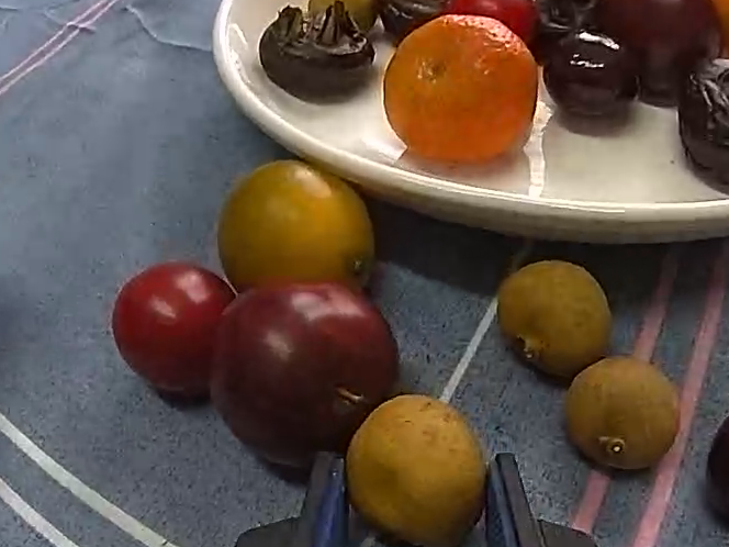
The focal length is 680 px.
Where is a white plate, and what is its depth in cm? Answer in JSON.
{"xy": [580, 215], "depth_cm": 13.7}
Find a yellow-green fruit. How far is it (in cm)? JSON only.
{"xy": [294, 226], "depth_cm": 14.9}
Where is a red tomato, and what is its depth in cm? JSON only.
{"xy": [170, 325], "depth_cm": 14.2}
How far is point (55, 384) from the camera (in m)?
0.164
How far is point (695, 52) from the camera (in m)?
0.185
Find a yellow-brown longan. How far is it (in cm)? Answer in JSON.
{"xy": [415, 473], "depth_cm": 11.5}
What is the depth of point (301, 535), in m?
0.095
